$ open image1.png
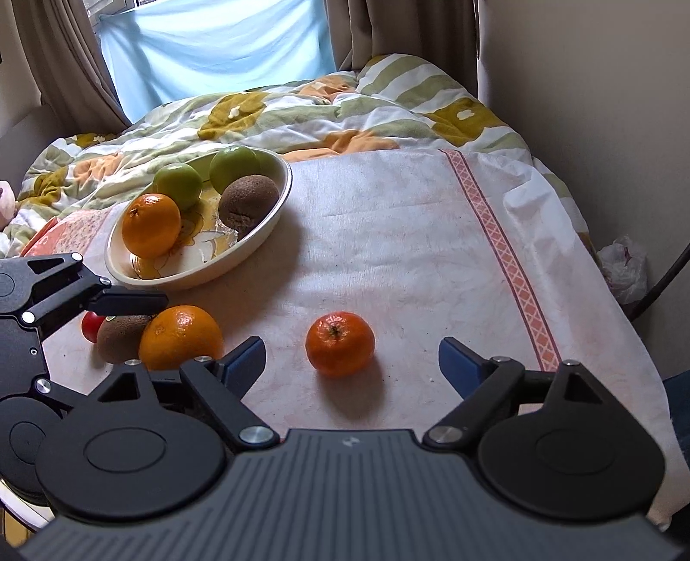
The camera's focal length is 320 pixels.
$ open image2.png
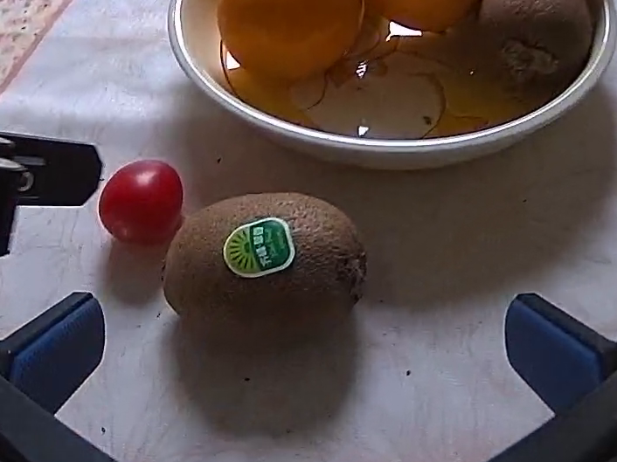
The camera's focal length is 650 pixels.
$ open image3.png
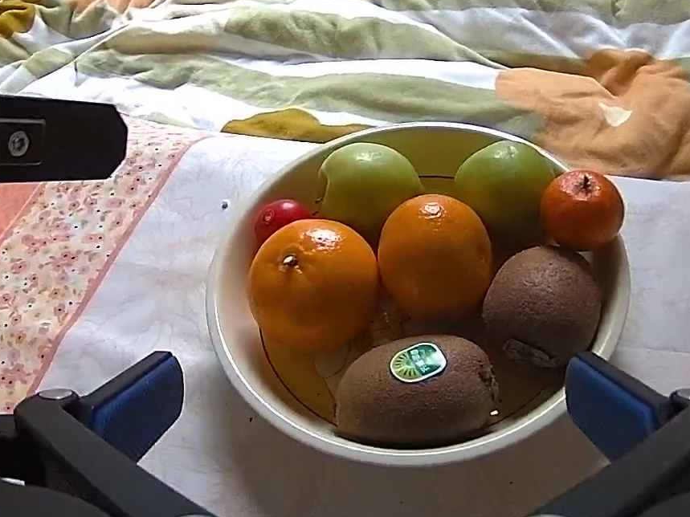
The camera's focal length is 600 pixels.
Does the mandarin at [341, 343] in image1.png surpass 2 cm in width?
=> yes
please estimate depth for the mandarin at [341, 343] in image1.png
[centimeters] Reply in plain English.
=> Estimated at 16.9 cm.
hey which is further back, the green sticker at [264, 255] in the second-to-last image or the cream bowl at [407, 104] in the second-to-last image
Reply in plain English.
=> I think the cream bowl.
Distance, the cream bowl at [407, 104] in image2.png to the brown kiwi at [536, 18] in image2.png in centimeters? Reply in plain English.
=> About 6.5 cm apart.
